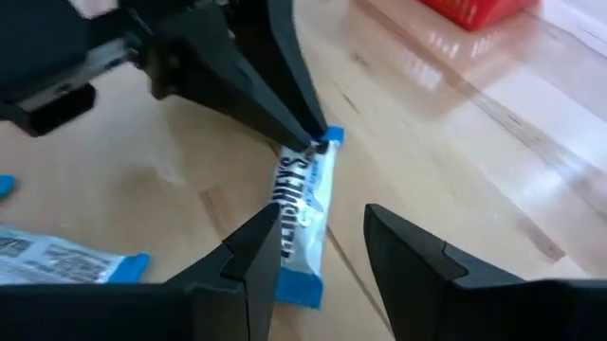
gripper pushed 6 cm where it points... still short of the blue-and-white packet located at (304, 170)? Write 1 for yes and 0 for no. 0
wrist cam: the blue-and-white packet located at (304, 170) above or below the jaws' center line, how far 0.4 cm up
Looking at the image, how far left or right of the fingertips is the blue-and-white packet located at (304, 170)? 0.9 cm left
